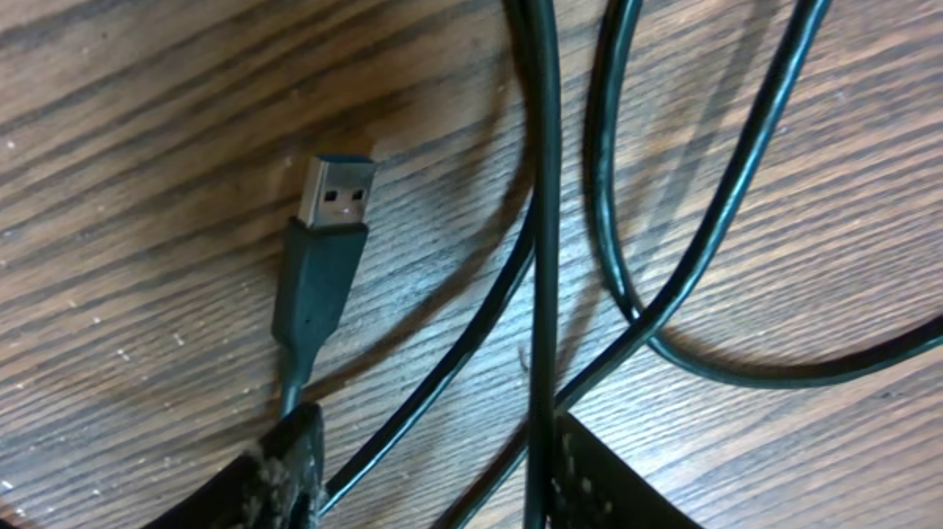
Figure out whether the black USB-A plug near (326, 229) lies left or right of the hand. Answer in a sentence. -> From the hand's current position, the black USB-A plug near (326, 229) is to the left.
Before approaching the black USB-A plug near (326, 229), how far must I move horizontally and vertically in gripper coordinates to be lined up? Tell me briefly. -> Move 0.8 inches to the left and 1.4 inches up.
